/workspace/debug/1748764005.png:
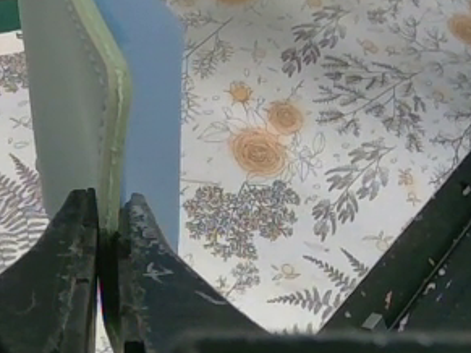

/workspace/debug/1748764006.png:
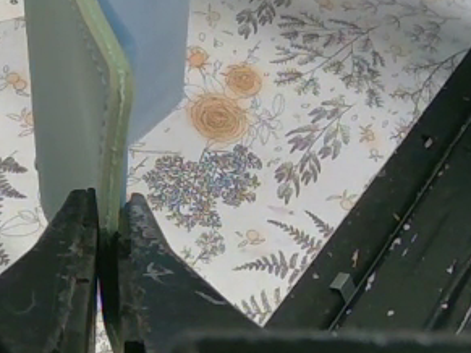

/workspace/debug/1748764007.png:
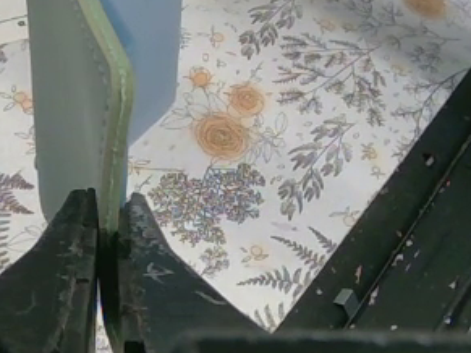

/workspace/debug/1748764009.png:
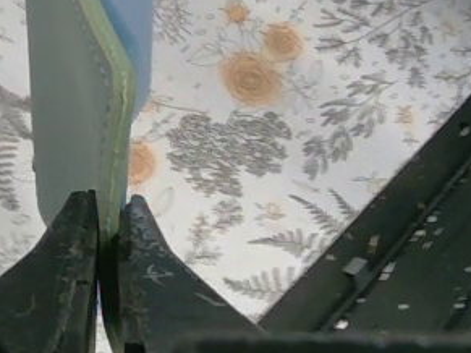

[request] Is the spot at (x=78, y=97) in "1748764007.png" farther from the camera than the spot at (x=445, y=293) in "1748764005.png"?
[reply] No.
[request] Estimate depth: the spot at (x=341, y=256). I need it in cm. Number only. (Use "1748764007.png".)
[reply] 48
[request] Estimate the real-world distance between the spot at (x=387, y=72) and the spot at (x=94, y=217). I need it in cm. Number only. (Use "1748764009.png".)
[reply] 41
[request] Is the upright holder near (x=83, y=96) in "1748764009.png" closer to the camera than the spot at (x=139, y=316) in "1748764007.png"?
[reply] No.
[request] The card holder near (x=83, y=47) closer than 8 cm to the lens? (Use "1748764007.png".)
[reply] No.
